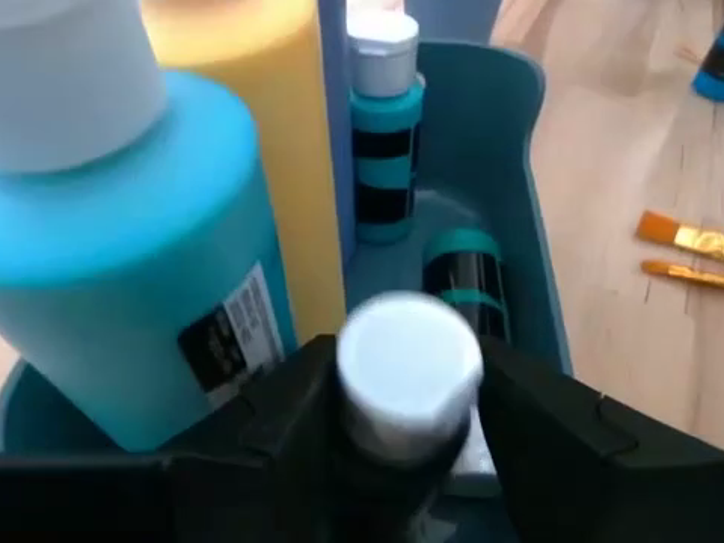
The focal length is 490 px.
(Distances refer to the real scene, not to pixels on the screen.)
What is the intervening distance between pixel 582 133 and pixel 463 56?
131 mm

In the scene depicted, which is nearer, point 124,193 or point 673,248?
point 124,193

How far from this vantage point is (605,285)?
0.227m

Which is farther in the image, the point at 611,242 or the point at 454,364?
the point at 611,242

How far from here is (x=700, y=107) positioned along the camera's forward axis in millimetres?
319

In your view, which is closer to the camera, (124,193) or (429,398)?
(124,193)

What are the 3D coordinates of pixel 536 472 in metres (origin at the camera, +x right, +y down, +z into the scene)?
(0.027, 0.032, 0.076)

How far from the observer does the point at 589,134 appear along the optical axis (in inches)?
11.89

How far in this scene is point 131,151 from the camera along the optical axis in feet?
0.206

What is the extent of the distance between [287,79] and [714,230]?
247mm

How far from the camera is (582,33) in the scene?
38.8 cm

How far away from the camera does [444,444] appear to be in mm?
91

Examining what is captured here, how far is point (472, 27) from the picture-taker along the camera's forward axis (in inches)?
12.51

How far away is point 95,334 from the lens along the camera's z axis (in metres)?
0.066

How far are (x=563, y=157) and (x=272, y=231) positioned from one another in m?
0.253

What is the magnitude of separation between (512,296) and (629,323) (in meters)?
0.061

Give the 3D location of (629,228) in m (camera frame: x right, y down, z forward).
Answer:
(0.138, -0.022, 0.251)
